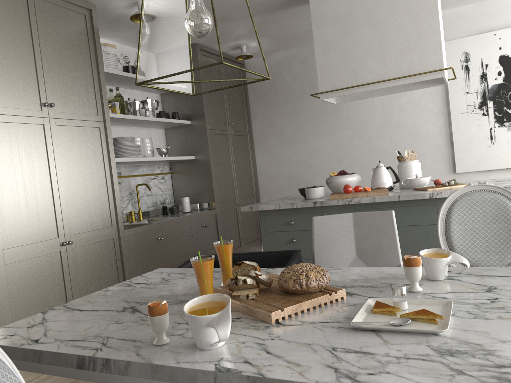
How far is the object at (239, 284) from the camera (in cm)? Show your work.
Endpoints: (227, 285), (255, 281)
Real size ~ 8.5 cm
Size in pixels = sqrt((255 - 227)**2 + (285 - 281)**2) = 28 px
Focal length ~ 440 px
Distance = focal length * real size / size in pixels = 440 * 8.5 / 28 = 133.6 cm
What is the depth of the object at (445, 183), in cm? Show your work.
Endpoints: (434, 183), (457, 181)
Real size ~ 16.2 cm
Size in pixels = sqrt((457 - 434)**2 + (183 - 181)**2) = 23 px
Distance = focal length * real size / size in pixels = 440 * 16.2 / 23 = 309.9 cm
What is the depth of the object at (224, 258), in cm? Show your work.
Endpoints: (223, 241), (223, 285)
Real size ~ 15.1 cm
Size in pixels = 285 - 241 = 44 px
Distance = focal length * real size / size in pixels = 440 * 15.1 / 44 = 151.0 cm
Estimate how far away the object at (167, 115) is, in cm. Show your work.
Endpoints: (156, 113), (178, 115)
Real size ~ 23.4 cm
Size in pixels = sqrt((178 - 156)**2 + (115 - 113)**2) = 22 px
Distance = focal length * real size / size in pixels = 440 * 23.4 / 22 = 468.0 cm
